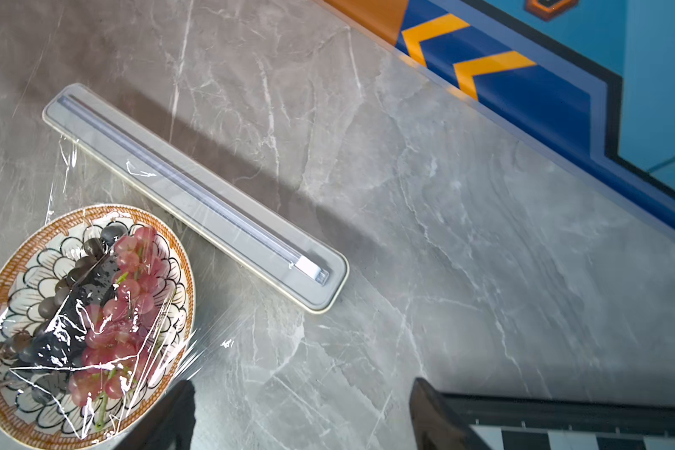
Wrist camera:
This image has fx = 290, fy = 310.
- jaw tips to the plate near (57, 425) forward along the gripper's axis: 84 mm
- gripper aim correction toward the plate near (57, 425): 209 mm to the left, 159 mm down
